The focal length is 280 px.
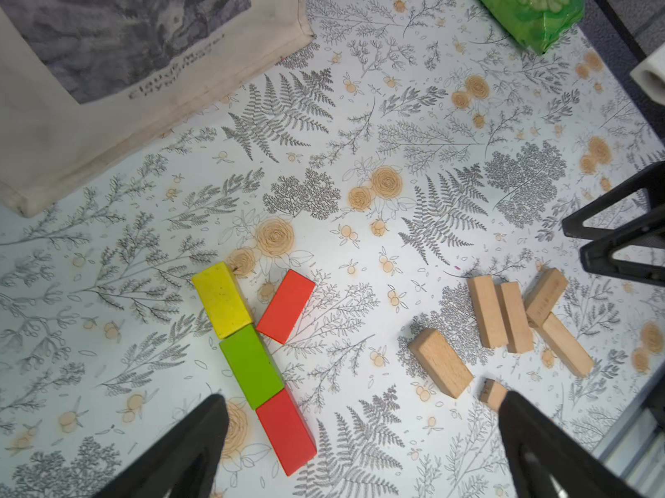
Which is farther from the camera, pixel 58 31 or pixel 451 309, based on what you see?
pixel 451 309

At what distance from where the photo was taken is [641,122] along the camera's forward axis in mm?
424

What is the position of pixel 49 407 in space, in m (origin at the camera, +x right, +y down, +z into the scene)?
(-0.230, 0.122, 0.254)

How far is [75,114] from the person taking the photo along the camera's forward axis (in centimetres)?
23.9

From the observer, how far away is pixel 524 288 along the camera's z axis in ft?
1.076

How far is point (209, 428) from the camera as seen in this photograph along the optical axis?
0.090 m

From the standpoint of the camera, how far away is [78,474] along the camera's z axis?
0.806 ft

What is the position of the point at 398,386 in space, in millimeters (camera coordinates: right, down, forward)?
(70, 134, 287)

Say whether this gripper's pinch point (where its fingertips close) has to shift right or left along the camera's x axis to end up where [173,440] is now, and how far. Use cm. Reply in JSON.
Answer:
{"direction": "left", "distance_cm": 5.1}

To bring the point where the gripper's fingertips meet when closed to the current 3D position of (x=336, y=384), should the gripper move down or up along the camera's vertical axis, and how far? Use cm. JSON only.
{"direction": "down", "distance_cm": 7.7}

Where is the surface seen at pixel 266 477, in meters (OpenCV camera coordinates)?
(-0.057, 0.191, 0.258)

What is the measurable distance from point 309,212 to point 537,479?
0.276m

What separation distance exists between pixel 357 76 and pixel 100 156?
297 millimetres

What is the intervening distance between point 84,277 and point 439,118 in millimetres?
429

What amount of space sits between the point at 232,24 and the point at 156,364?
0.305 metres

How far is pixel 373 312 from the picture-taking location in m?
0.301

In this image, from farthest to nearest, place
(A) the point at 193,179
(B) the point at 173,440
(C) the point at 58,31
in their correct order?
(A) the point at 193,179
(C) the point at 58,31
(B) the point at 173,440

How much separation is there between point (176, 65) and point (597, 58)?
652mm

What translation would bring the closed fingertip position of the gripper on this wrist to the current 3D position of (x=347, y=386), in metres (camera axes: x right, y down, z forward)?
(0.007, 0.080, 0.186)

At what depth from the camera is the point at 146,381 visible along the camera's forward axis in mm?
265

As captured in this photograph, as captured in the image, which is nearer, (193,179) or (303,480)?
(303,480)

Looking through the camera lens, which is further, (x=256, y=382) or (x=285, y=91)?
(x=285, y=91)

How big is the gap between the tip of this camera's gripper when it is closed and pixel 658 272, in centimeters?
17.8

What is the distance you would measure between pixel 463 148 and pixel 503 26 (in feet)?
0.777

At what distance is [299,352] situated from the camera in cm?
28.4

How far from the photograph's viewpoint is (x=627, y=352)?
324 millimetres

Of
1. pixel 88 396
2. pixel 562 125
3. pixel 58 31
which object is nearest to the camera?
pixel 58 31
